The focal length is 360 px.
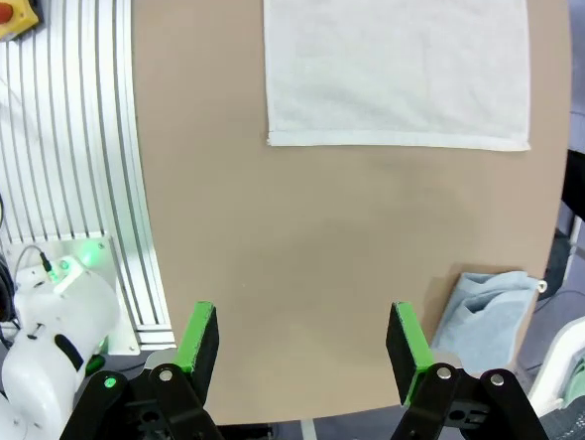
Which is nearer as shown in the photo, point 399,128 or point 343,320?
point 399,128

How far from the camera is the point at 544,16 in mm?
363

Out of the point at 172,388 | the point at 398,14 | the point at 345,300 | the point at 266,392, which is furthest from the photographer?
the point at 266,392

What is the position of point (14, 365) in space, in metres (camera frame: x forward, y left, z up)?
(0.332, 0.356, -0.183)

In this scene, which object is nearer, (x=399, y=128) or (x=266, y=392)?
(x=399, y=128)

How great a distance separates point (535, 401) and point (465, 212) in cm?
60.9

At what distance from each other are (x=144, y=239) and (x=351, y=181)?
1.140 feet

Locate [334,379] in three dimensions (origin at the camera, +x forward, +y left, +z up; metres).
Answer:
(0.514, -0.065, -0.245)

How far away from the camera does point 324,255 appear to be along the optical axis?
441 millimetres

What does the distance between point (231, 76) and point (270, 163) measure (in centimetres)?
10.5

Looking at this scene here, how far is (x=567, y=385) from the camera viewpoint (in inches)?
24.63

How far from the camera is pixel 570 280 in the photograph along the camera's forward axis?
168.9 centimetres

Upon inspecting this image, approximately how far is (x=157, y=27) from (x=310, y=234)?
0.298m

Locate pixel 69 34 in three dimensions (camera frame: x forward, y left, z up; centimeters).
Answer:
(42.9, 34.5, 29.0)

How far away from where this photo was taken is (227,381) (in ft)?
1.620

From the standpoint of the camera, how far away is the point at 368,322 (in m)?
0.483

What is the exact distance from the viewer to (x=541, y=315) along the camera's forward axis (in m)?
1.744

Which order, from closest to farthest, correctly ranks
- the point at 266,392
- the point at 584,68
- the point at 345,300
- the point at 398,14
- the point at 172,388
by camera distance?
the point at 172,388 → the point at 398,14 → the point at 345,300 → the point at 266,392 → the point at 584,68

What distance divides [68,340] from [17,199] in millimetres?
282

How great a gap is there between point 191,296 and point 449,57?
437 mm

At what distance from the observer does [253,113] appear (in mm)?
377

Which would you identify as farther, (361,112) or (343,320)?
(343,320)

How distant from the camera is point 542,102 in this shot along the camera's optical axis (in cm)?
40.6
